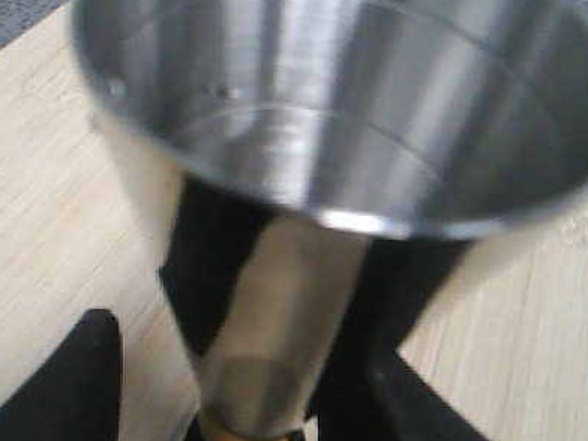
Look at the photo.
### Range to the surface at column 144, row 330? I need it in centimetres. Reply in plain English.
17.0 cm or so.

### For this photo, is the surface at column 429, row 120 or the surface at column 561, row 242 closer to the camera? Reply in plain English.
The surface at column 429, row 120.

### the depth at the surface at column 542, row 305? I need it in centimetres. Reply in plain English.
The camera is 19.8 cm from the surface at column 542, row 305.

### In this picture, how far from the camera is the surface at column 92, row 422? I need it in centimetres. Reply in plain English.
Depth: 9.1 cm.

### Roughly how far is the surface at column 429, row 120 from the surface at column 522, row 287 in the actual scene? I need it in centimetres. Reply in plain English.
Around 12.9 cm, point to point.

